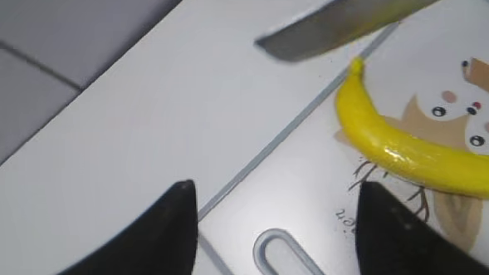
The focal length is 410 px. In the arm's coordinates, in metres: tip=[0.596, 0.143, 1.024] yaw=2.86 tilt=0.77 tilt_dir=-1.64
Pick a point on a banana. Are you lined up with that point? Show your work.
Banana: at (443, 169)
Going straight down, the gripper lands at: (329, 251)
Error right in the picture: about 0.092 m
Error up in the picture: about 0.058 m
Picture right, in the arm's axes = (cos(yaw), sin(yaw)) = (cos(2.86), sin(2.86)) = (-0.961, 0.278)
Picture up, in the arm's axes = (-sin(yaw), cos(yaw)) = (-0.278, -0.961)
Move = error right * picture right + error up * picture up = 0.092 * (-0.961, 0.278) + 0.058 * (-0.278, -0.961) = (-0.105, -0.030) m
Target = tip + move = (0.596, 0.143) + (-0.105, -0.030) = (0.491, 0.113) m
Distance to move = sqrt((-0.105)^2 + (-0.030)^2) = 0.109 m
Lined up (within 0.02 m)? 0.109 >= 0.02, so no
